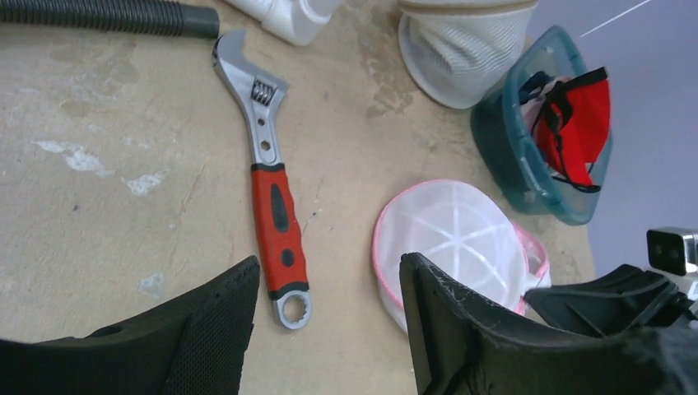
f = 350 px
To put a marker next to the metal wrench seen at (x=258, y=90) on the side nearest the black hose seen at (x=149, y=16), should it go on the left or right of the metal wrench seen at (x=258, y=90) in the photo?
Left
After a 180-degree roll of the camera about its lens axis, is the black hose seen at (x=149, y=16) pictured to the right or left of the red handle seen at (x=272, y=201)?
Right
